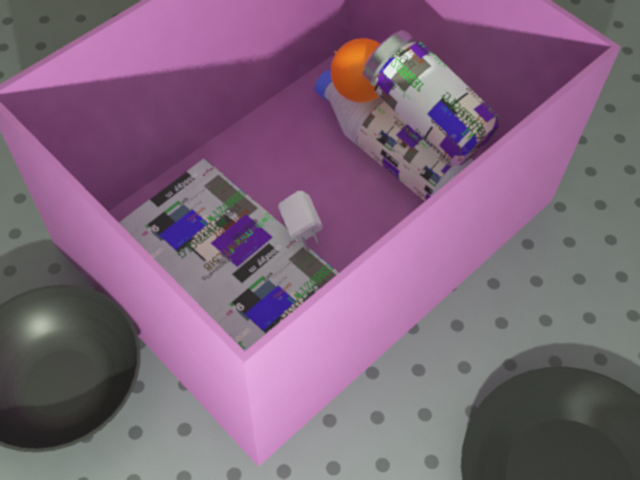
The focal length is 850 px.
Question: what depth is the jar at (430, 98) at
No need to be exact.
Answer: 0.74 m, roughly.

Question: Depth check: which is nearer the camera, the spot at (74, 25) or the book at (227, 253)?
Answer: The book at (227, 253) is in front.

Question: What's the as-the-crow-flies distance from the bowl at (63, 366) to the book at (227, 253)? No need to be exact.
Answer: Straight line: 0.18 m.

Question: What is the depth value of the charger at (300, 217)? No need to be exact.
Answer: Looks like 0.79 m.

